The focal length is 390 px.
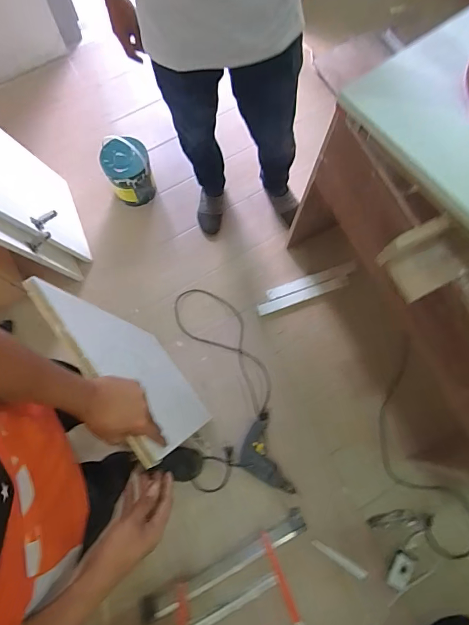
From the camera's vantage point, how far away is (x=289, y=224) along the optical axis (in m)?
1.573

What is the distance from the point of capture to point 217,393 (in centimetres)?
143.4

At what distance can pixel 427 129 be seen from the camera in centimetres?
72.1

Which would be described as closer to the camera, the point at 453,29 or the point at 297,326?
the point at 453,29

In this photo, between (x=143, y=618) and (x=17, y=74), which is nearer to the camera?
(x=143, y=618)

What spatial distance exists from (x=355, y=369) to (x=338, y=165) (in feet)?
2.485

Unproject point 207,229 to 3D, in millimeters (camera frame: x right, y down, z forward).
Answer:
(-108, -334, 1591)

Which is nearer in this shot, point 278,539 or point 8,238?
point 8,238

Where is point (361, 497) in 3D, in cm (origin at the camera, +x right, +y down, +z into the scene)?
(44.4, 64.7, 137.6)

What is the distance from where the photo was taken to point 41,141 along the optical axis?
5.659 feet

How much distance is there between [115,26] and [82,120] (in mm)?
933

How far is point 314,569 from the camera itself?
1252 mm

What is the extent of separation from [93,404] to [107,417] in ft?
0.091

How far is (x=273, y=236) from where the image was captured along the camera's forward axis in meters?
1.586

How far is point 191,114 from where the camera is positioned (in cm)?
104.4

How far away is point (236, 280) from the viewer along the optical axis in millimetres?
1553

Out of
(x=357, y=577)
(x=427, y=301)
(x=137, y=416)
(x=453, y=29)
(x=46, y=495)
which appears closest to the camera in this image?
(x=46, y=495)

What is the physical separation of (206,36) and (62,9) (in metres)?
1.584

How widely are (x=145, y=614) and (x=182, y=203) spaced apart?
57.37 inches

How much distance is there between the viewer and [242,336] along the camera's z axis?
149.8 centimetres

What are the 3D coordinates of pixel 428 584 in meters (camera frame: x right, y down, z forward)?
(0.663, 0.931, 1.350)

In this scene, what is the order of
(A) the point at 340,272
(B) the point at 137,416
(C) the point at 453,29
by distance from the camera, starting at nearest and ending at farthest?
(B) the point at 137,416, (C) the point at 453,29, (A) the point at 340,272

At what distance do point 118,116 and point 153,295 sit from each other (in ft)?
2.794
